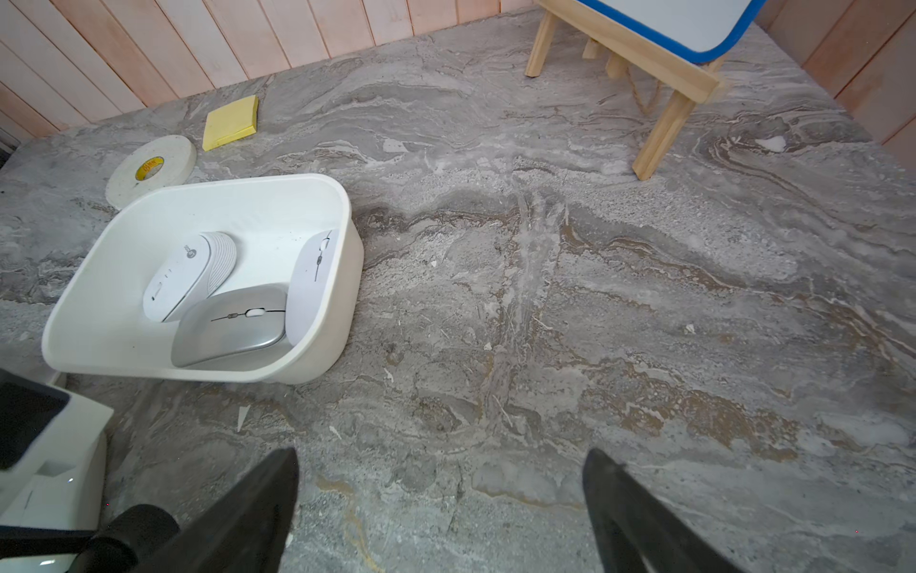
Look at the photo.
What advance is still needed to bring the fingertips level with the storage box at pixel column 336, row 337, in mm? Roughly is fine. 135 mm.
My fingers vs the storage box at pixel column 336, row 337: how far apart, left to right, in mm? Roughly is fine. Left: 79 mm.
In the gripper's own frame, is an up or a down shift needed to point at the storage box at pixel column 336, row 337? Down.
